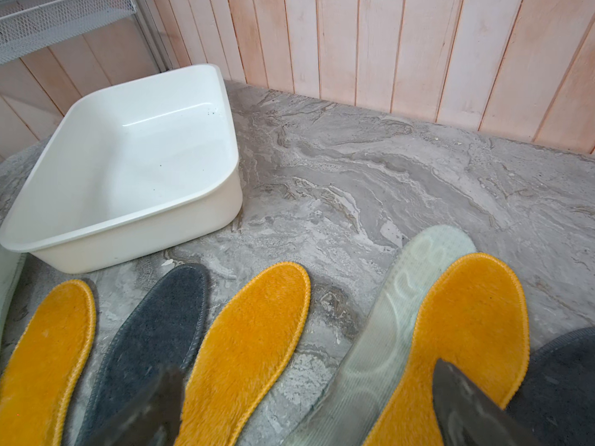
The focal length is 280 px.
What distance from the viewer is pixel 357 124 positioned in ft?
1.488

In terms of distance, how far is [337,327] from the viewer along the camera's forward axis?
25.7 cm

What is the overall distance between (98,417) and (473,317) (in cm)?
31.0

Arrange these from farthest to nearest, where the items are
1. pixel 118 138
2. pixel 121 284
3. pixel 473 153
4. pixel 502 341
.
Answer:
pixel 118 138
pixel 473 153
pixel 121 284
pixel 502 341

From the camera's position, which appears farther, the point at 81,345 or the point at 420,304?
the point at 81,345

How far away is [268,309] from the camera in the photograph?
0.879 feet

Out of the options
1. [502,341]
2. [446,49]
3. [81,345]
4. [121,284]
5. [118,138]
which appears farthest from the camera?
[118,138]

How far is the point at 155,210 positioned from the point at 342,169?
233mm

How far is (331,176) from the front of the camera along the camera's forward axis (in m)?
0.385

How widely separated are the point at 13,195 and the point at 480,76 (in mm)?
735

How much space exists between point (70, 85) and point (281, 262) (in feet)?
2.290

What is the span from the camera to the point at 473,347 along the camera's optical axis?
0.711 feet

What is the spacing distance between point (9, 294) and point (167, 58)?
2.164 feet

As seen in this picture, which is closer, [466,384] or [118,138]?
[466,384]

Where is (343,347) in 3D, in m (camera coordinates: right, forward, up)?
(0.040, 0.246, -0.101)

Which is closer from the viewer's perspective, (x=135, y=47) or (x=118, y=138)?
(x=118, y=138)

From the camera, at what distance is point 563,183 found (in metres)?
0.313

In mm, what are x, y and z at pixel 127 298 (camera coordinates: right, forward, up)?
(-180, 314, -75)

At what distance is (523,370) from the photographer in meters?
0.202

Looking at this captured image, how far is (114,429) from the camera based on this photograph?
71 mm

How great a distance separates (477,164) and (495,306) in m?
0.195

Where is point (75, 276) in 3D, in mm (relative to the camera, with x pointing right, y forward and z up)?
(-257, 345, -58)

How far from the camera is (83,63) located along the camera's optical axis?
2.201 feet
